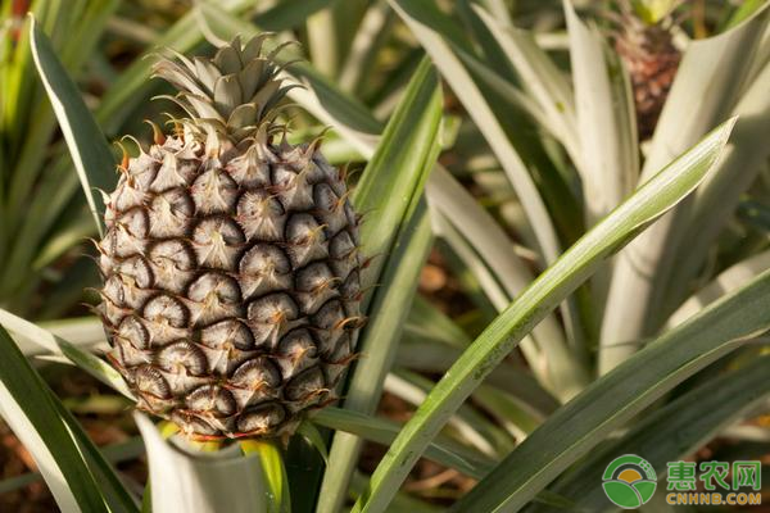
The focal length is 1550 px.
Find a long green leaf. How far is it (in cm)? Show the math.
Location: (399, 166)
Edge pixels: (368, 281), (430, 66)
Size in pixels = sqrt((430 - 368)^2 + (281 - 66)^2) = 224 px
Real size ≈ 14.1 cm
Depth = focal length * real size / size in pixels = 1550 * 14.1 / 224 = 97.6 cm
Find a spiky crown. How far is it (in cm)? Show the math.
Location: (227, 89)
Edge pixels: (154, 75), (285, 94)
Size in pixels = sqrt((285 - 154)^2 + (94 - 75)^2) = 132 px
Real size ≈ 7.1 cm
Depth = focal length * real size / size in pixels = 1550 * 7.1 / 132 = 83.4 cm
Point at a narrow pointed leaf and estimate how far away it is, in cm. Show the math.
Location: (76, 126)
Edge pixels: (32, 21), (102, 234)
Size in pixels = sqrt((102 - 32)^2 + (234 - 21)^2) = 224 px
Real size ≈ 13.6 cm
Depth = focal length * real size / size in pixels = 1550 * 13.6 / 224 = 94.1 cm
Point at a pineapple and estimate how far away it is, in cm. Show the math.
Location: (229, 259)
Edge pixels: (221, 48), (236, 436)
Size in pixels = sqrt((236 - 221)^2 + (436 - 48)^2) = 388 px
Real size ≈ 20.8 cm
Depth = focal length * real size / size in pixels = 1550 * 20.8 / 388 = 83.1 cm
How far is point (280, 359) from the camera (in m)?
0.833
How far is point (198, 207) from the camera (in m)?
0.816
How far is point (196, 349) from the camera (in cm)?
82.7
